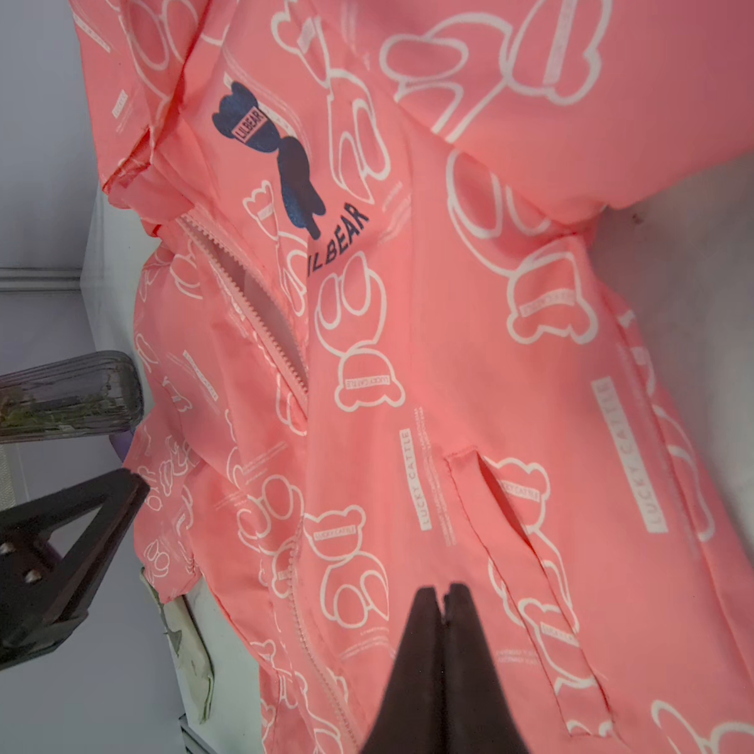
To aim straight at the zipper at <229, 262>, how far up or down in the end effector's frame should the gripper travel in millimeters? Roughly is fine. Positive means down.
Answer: -23
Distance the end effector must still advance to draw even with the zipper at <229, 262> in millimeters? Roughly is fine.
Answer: 218
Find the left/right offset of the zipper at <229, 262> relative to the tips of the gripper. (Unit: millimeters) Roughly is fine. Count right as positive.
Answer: -142
